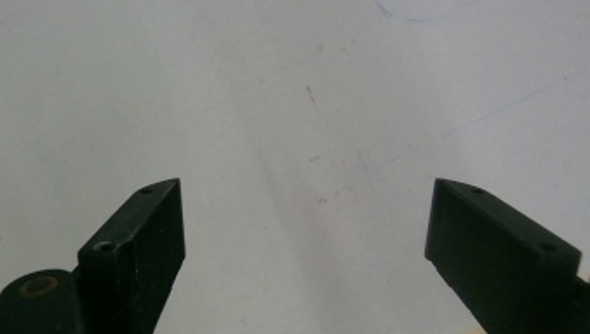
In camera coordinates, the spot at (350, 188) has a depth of two hundred forty-five millimetres.
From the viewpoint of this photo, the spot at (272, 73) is two hundred forty-four millimetres away.
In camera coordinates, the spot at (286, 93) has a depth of two hundred forty-four millimetres.
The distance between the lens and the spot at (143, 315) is seventy-one millimetres.
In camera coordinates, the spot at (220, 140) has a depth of two hundred thirty-nine millimetres.
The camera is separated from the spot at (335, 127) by two hundred forty-six millimetres.
